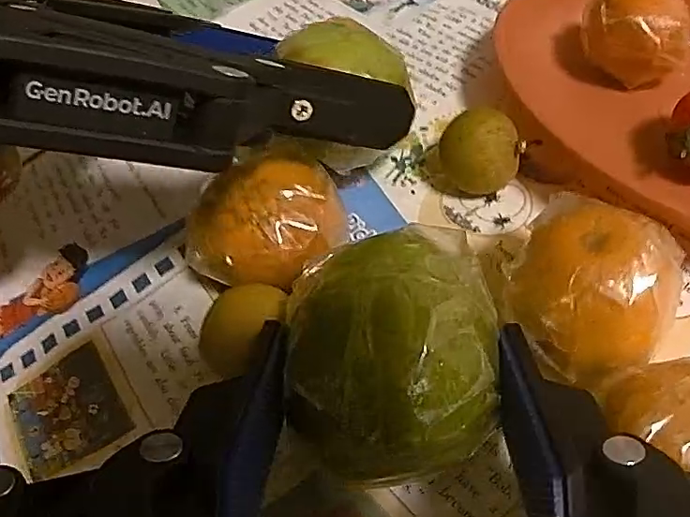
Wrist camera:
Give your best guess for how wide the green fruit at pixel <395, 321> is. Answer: Around 4.0cm.
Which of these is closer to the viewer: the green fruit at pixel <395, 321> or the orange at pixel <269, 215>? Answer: The green fruit.
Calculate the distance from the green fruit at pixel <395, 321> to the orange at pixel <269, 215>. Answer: Around 5.5cm.
